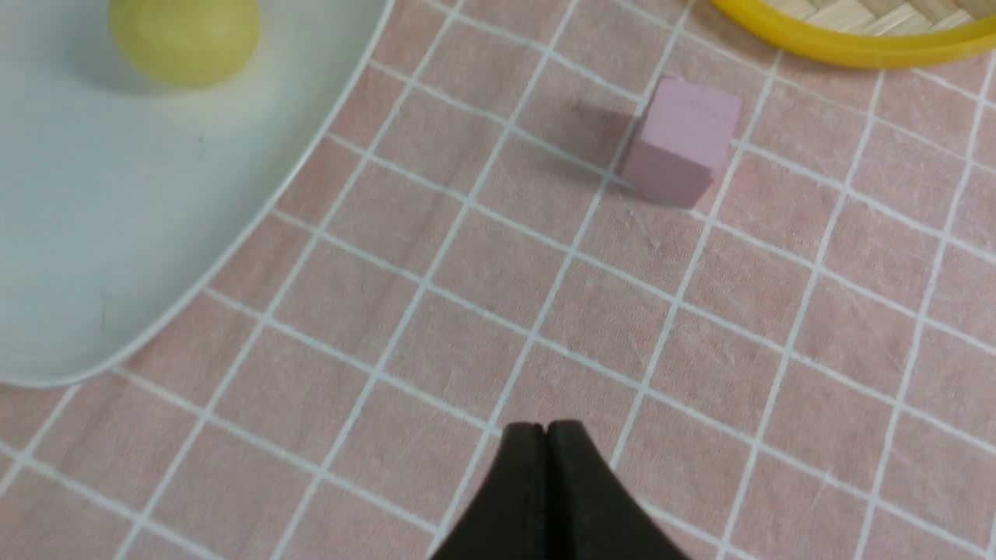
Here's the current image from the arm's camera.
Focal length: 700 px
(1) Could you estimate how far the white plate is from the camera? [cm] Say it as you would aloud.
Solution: twenty-eight centimetres
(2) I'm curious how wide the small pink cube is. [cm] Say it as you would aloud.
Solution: four centimetres
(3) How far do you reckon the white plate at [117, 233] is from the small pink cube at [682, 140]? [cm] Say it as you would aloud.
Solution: twenty-two centimetres
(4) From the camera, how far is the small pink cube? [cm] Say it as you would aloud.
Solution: twenty-eight centimetres
